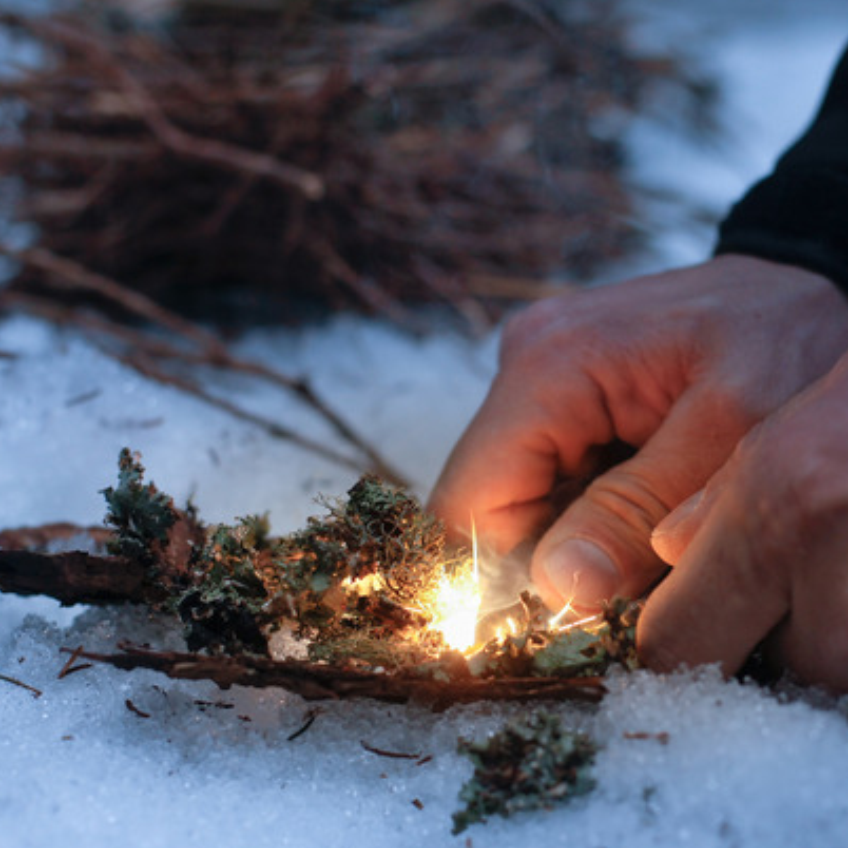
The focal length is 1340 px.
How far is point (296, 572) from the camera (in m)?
0.283
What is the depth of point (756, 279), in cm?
34.7
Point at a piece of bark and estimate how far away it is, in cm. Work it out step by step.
Pixel: (351, 678)
Edge pixels: (81, 652), (604, 695)
Apparent span = √((604 − 81)² + (695 − 652)²) = 525 px
True span ≈ 10.4 cm
Depth = focal length × true span / apparent span = 1340 × 10.4 / 525 = 26.5 cm
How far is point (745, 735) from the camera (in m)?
0.260
